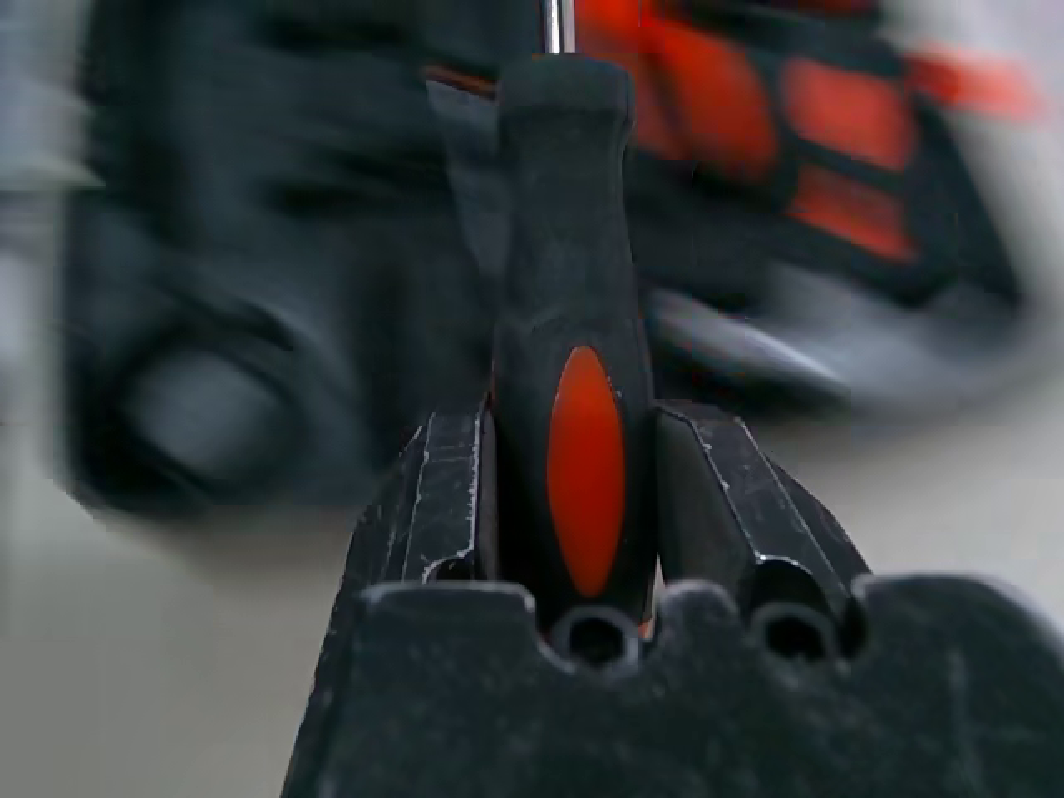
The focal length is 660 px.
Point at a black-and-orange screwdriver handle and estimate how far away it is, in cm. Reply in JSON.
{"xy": [571, 391], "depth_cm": 9.3}
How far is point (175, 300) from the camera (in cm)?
18.0
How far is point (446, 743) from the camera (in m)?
0.052
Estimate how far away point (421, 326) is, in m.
0.188
